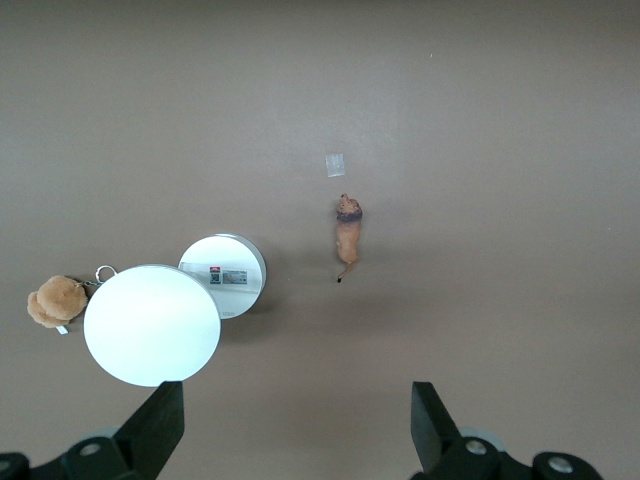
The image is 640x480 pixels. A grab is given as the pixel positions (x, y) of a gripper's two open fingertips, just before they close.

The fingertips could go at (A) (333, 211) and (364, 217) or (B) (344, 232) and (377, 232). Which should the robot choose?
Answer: A

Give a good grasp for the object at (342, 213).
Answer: [[329, 229], [366, 232]]

